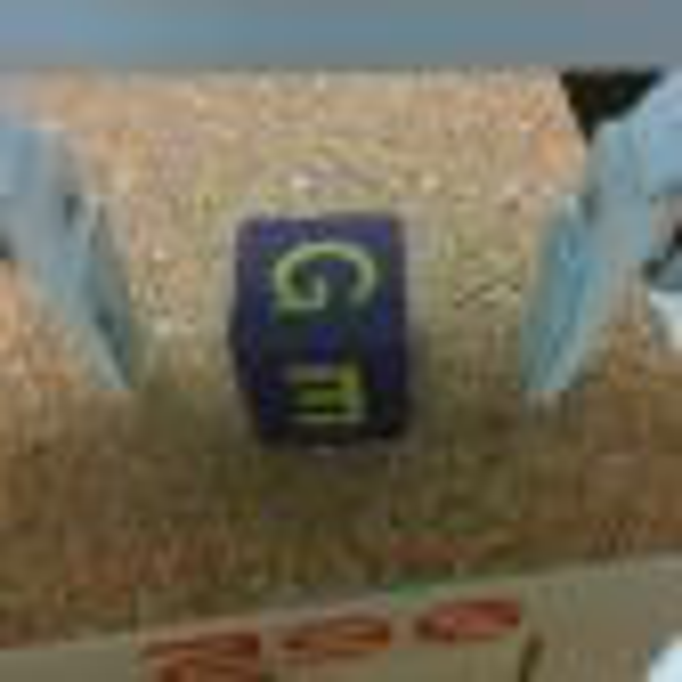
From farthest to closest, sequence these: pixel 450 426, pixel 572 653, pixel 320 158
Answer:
pixel 320 158 → pixel 572 653 → pixel 450 426

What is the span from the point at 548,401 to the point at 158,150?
5.31 inches

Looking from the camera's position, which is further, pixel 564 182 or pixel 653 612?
pixel 564 182

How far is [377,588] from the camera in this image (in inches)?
6.61

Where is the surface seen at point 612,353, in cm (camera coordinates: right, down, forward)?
(6.0, 0.2, 19.7)

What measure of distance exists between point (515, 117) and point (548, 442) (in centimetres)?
10.8

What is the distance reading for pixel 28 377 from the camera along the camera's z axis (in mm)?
203

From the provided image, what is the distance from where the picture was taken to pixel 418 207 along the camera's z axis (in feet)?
0.75

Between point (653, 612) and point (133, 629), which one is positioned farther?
point (653, 612)

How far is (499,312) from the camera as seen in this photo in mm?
206

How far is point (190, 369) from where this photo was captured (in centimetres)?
20.1

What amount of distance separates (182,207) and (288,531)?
10.2 cm

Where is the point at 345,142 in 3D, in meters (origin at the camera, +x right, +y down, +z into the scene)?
(-0.001, -0.058, 0.246)

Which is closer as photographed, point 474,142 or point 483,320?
point 483,320

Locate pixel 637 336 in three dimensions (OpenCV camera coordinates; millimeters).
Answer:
(67, -1, 199)

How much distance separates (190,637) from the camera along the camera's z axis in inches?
6.75

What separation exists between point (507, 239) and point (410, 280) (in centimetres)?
2.8

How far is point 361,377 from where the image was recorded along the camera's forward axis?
166 mm

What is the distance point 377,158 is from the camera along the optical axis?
9.49 inches

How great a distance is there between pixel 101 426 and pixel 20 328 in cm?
3.8

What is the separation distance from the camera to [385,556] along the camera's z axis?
0.17 metres

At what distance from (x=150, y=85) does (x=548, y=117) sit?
12.2 cm

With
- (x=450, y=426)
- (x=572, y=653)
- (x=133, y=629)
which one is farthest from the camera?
(x=572, y=653)
